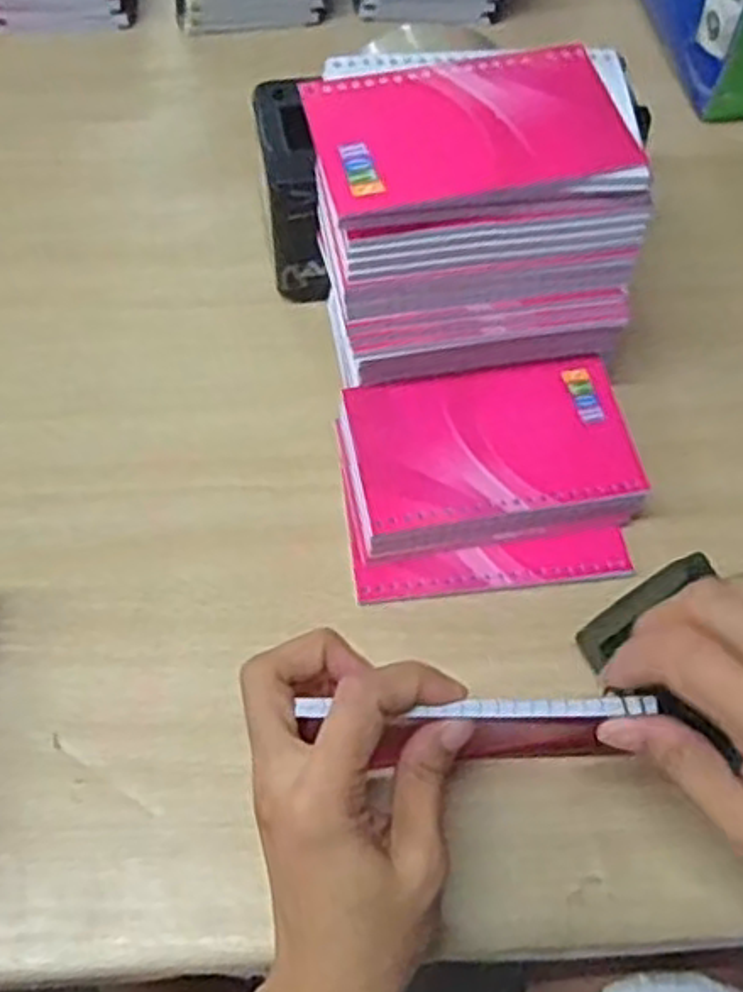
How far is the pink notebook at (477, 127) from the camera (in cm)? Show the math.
Edges: (319, 170), (634, 125)
Actual size ≈ 13.5 cm
Size in pixels = sqrt((634 - 319)^2 + (170 - 125)^2) = 318 px
Focal length ≈ 950 px
Distance = focal length * actual size / size in pixels = 950 * 13.5 / 318 = 40.3 cm
